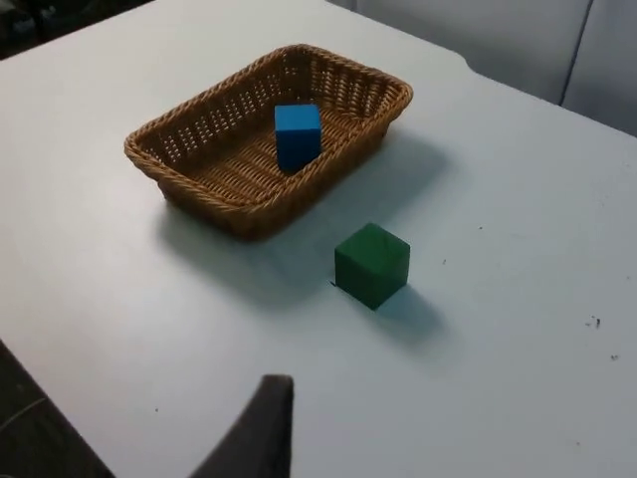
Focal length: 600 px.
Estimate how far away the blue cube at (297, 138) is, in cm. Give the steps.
Physical size ≈ 4.8 cm
Edge pixels: (276, 138), (320, 138)
Size in pixels = 320 - 276 = 44 px
Depth = focal length × physical size / size in pixels = 600 × 4.8 / 44 = 65.5 cm
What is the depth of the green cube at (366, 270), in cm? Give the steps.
Physical size ≈ 6.7 cm
Edge pixels: (351, 294), (392, 234)
Size in pixels = √((392 - 351)² + (294 - 234)²) = 73 px
Depth = focal length × physical size / size in pixels = 600 × 6.7 / 73 = 55.1 cm
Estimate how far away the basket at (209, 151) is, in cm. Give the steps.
Physical size ≈ 29.2 cm
Edge pixels: (171, 201), (384, 74)
Size in pixels = √((384 - 171)² + (201 - 74)²) = 248 px
Depth = focal length × physical size / size in pixels = 600 × 29.2 / 248 = 70.6 cm
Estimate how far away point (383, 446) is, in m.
0.465
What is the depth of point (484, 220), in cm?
64.1
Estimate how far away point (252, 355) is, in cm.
52.6
